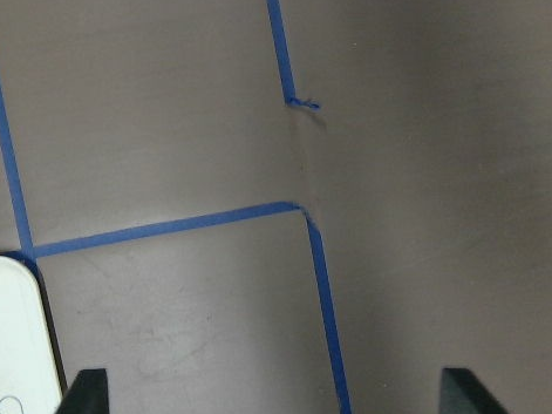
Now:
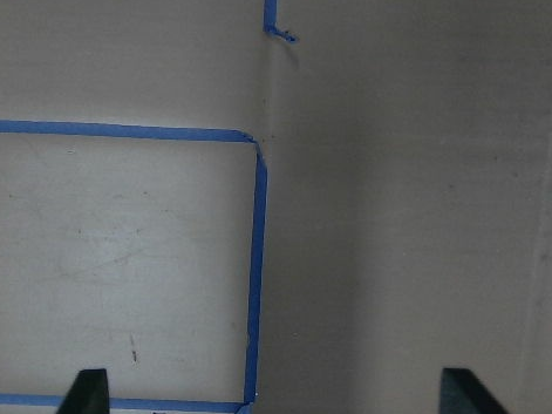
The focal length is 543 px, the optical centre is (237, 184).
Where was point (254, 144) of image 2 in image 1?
[302, 210]
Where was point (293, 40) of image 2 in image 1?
[316, 106]
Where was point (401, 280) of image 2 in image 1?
[474, 309]
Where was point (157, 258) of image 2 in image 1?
[232, 341]
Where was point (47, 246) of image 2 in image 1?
[124, 354]
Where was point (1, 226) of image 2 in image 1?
[76, 344]
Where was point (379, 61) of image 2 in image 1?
[401, 106]
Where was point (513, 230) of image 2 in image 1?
out of view
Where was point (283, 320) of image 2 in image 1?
[368, 375]
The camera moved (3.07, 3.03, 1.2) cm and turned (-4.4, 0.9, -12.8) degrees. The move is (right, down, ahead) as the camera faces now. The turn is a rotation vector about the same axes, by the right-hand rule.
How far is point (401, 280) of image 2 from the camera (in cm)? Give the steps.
In image 1: (474, 309)
Lens distortion: small
Without the rotation = (474, 309) rotated by (4.4, -0.9, 12.8) degrees = (432, 312)
Disparity in y = 312 - 280 = 32 px
Pixels from centre = 312 - 184 = 128 px
Depth = (focal length * move down - pixels from centre * move ahead) / disparity = (543 * 3.03 - 128 * 1.2) / 32 = (1645.29 - 153.6) / 32 = 1491.69 / 32 = 46.6 cm
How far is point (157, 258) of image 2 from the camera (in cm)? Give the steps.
In image 1: (232, 341)
Lens distortion: small
Without the rotation = (232, 341) rotated by (4.4, -0.9, 12.8) degrees = (194, 291)
Disparity in x = 194 - 157 = 37 px
Pixels from centre = 194 - 237 = -43 px
Depth = (focal length * move right - pixels from centre * move ahead) / disparity = (543 * 3.07 - (-43) * 1.2) / 37 = (1667.01 - (-51.6)) / 37 = 1718.61 / 37 = 46.4 cm
